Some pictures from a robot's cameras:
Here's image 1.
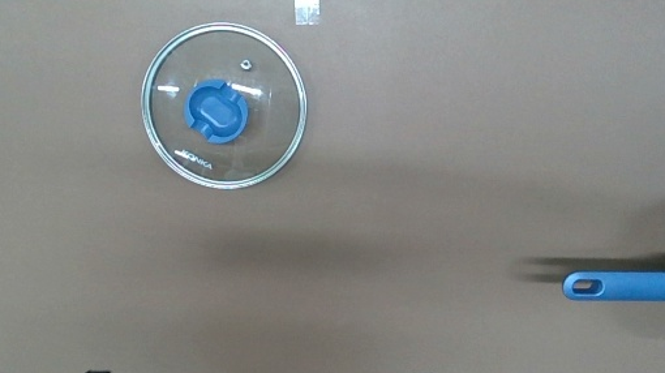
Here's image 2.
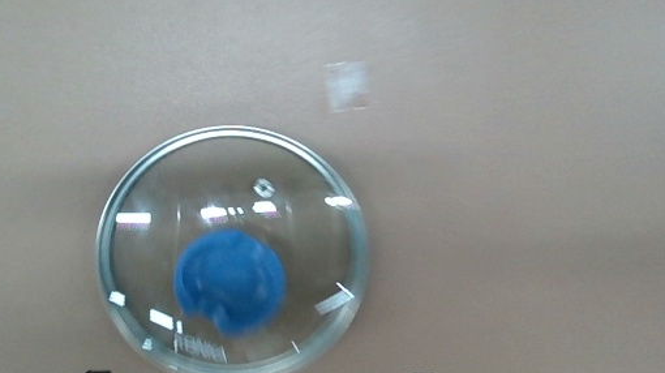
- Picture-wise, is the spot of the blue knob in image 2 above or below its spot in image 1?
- below
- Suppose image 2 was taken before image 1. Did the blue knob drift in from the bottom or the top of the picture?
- the bottom
